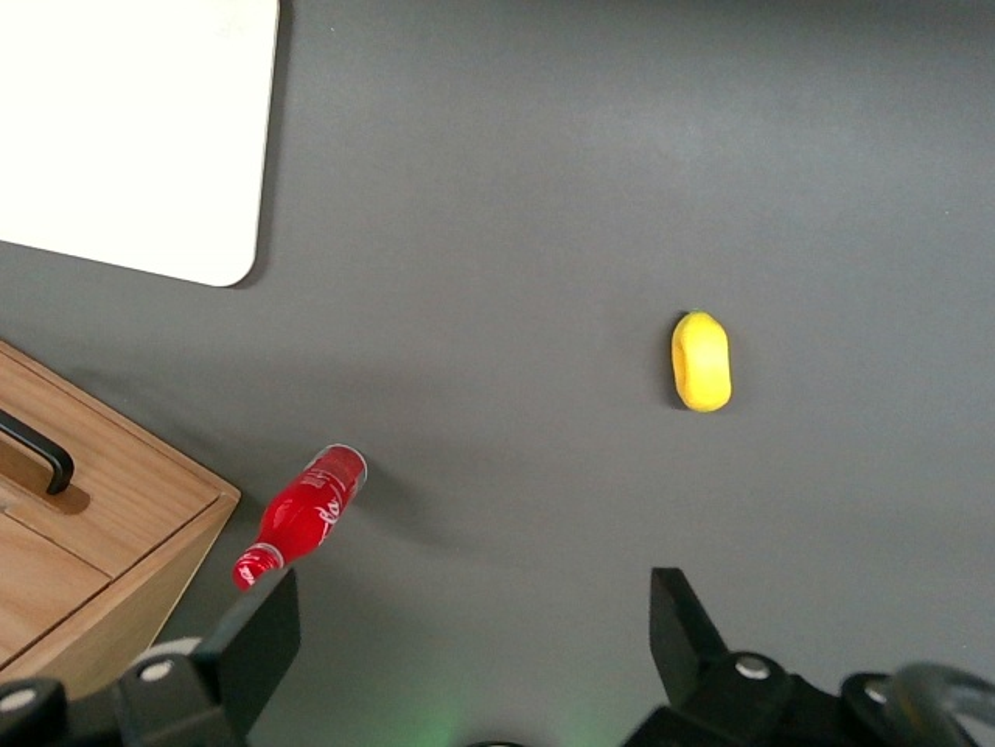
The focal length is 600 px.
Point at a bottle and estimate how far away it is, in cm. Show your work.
Position in the image: (302, 514)
Edge pixels: (276, 496), (322, 543)
Span in the image = sqrt((322 - 276)**2 + (543 - 496)**2) = 66 px
Real span ~ 5.2 cm
Distance = focal length * real span / span in the image = 600 * 5.2 / 66 = 47.3 cm
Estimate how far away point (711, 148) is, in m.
0.49
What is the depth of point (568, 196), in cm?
50.4
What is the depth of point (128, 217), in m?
0.53
